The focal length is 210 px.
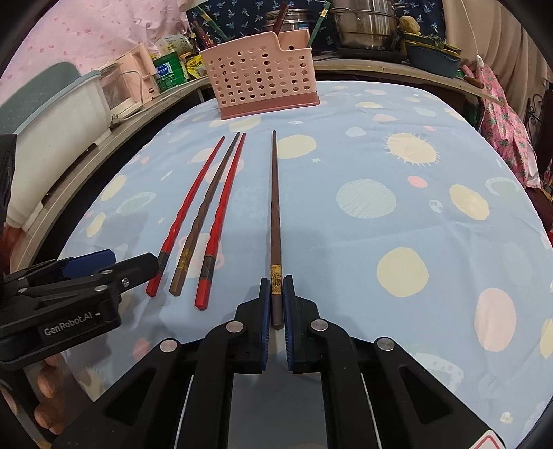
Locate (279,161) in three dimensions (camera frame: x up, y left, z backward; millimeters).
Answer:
(74, -1, -216)

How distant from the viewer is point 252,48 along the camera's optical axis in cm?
24.5

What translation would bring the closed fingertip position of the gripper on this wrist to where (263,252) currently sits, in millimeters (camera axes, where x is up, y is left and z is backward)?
(22, 11, -18)

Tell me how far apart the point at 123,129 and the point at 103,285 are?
452 millimetres

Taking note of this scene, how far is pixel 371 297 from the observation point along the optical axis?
0.11 m

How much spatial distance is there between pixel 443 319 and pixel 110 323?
0.18m

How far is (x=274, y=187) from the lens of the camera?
188 millimetres

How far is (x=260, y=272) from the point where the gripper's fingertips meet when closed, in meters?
0.02

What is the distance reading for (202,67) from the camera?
0.66m

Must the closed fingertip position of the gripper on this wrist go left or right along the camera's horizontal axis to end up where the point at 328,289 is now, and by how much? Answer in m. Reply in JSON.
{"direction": "right", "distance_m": 0.029}

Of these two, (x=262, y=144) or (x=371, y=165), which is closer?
(x=371, y=165)

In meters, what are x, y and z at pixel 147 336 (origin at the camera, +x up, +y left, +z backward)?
(-0.075, 0.094, -0.120)

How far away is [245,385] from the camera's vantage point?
9.4cm

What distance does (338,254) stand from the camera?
13.6 centimetres

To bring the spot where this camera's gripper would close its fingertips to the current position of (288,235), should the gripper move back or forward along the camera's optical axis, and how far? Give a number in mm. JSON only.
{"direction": "forward", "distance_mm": 24}

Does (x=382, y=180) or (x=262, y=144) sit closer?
(x=382, y=180)

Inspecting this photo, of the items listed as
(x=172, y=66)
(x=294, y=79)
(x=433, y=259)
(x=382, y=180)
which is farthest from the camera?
(x=172, y=66)

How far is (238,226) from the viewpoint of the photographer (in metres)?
0.17

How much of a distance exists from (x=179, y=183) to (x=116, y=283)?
16.5 centimetres

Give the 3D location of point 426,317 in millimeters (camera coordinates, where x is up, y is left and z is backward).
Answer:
(-49, -86, -94)

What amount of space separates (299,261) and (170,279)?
99mm

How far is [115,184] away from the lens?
11.80 inches

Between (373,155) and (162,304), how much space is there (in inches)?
9.22

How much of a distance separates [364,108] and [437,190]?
202 mm

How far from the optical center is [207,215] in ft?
0.60

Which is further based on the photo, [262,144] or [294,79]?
[294,79]

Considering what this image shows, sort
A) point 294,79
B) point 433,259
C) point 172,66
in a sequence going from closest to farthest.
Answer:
point 433,259, point 294,79, point 172,66
